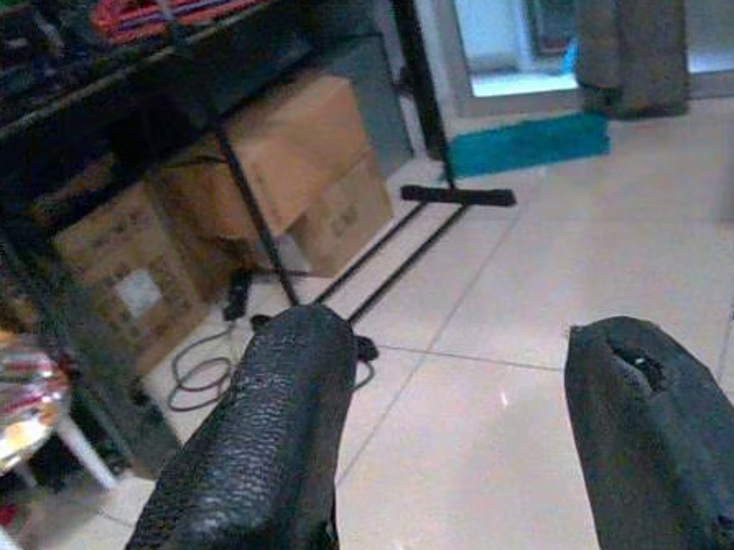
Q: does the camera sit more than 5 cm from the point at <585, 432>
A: Yes.
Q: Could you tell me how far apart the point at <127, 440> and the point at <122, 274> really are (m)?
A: Just about 0.41 m.
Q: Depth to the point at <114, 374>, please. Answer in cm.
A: Around 119 cm.
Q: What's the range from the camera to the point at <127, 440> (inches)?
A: About 49 in from the camera.
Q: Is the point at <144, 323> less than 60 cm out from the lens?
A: No.
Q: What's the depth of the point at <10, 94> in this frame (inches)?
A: Its depth is about 46 in.
